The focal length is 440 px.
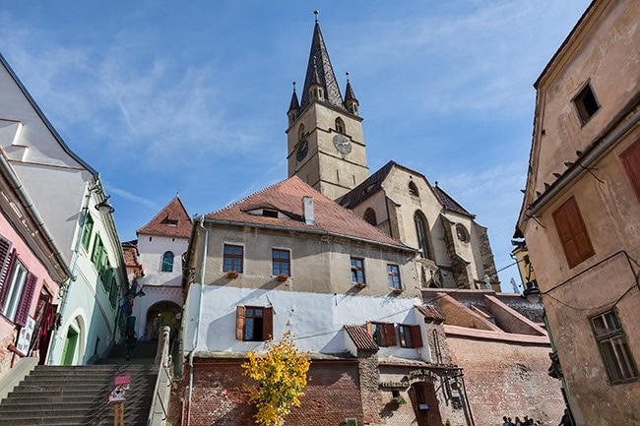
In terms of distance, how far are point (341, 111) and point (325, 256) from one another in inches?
1667

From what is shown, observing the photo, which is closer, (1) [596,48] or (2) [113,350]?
(1) [596,48]

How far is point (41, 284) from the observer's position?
12.4 m

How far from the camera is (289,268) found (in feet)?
62.1

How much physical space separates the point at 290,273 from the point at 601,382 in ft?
38.1

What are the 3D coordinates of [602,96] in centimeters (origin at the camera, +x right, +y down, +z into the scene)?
(662, -273, 1044)

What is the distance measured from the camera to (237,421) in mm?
14898

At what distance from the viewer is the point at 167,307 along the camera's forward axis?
30266mm

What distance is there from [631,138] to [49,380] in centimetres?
1510

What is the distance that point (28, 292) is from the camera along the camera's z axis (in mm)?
11336

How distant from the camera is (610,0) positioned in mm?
10227

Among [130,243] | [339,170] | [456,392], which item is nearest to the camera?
[456,392]

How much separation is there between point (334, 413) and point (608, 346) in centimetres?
946

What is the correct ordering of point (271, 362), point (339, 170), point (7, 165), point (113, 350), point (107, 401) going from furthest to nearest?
point (339, 170)
point (113, 350)
point (271, 362)
point (107, 401)
point (7, 165)

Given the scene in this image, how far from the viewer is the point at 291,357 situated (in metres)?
15.4

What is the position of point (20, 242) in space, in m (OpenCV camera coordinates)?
(-7.27, 0.72, 10.78)

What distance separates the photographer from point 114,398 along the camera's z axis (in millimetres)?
9602

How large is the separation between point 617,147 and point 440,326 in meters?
12.5

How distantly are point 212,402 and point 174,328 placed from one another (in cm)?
1525

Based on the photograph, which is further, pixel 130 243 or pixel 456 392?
pixel 130 243

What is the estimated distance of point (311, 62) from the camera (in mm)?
66812

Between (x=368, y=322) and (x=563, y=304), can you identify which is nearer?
(x=563, y=304)

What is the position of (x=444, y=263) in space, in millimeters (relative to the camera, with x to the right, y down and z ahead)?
(11000, 4435, 39281)
